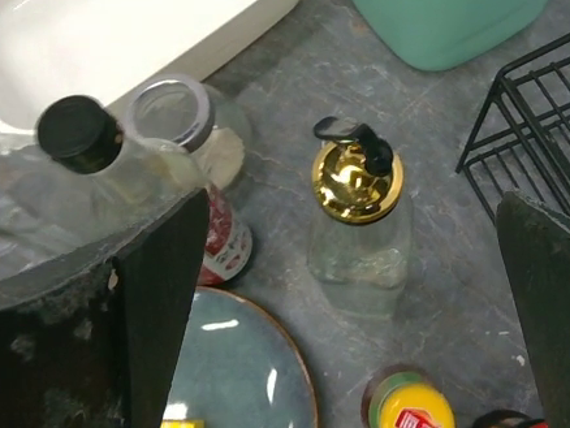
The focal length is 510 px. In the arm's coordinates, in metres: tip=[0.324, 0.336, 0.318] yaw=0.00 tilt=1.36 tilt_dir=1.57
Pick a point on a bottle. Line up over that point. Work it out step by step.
Bottle: pixel (176, 109)
Where the gripper would land: (355, 286)
Error right in the image ≈ -0.138 m
Error up in the image ≈ 0.151 m
Image right, in the arm's axes = (cos(yaw), sin(yaw)) = (cos(0.00), sin(0.00)) = (1.000, 0.000)
Image up, in the arm's axes = (-sin(yaw), cos(yaw)) = (0.000, 1.000)
Move = error right × image right + error up × image up = -0.138 × (1.000, 0.000) + 0.151 × (0.000, 1.000) = (-0.138, 0.151) m
Goal = tip + move = (0.324, 0.336) + (-0.138, 0.151) = (0.186, 0.487) m
Length of the move = √((-0.138)² + 0.151²) = 0.205 m
Lined up already (within 0.02 m)? 0.205 ≥ 0.02, so no
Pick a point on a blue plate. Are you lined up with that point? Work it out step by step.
Blue plate: pixel (240, 380)
Where the gripper would land: (355, 286)
Error right in the image ≈ -0.095 m
Error up in the image ≈ -0.035 m
Image right, in the arm's axes = (cos(yaw), sin(yaw)) = (cos(0.00), sin(0.00)) = (1.000, 0.000)
Image up, in the arm's axes = (-sin(yaw), cos(yaw)) = (0.000, 1.000)
Move = error right × image right + error up × image up = -0.095 × (1.000, 0.000) + (-0.035) × (0.000, 1.000) = (-0.095, -0.035) m
Goal = tip + move = (0.324, 0.336) + (-0.095, -0.035) = (0.229, 0.301) m
Length of the move = √((-0.095)² + (-0.035)²) = 0.101 m
Lined up (within 0.02 m)? 0.101 ≥ 0.02, so no
